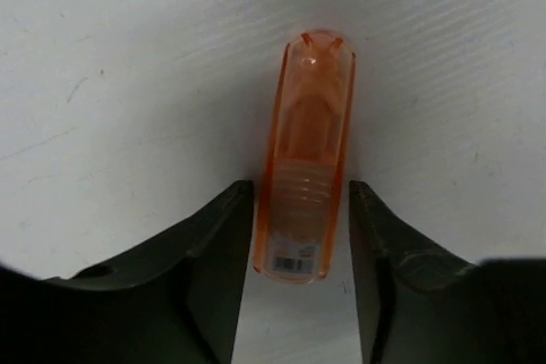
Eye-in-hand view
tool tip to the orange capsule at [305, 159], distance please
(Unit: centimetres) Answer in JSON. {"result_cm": 1.8}
